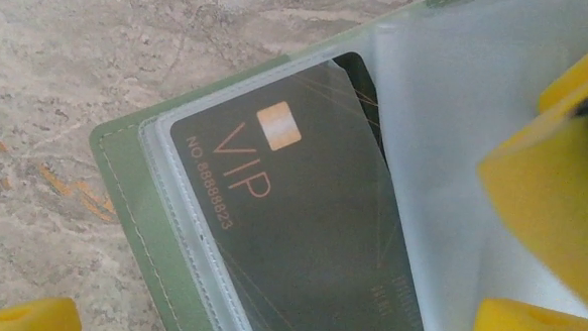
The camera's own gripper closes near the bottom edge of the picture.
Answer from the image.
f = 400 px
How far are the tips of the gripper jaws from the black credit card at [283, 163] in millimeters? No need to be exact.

38

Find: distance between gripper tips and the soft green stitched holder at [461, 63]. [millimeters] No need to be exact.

83

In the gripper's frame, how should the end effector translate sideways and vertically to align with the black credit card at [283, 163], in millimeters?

2 to the right and 30 up

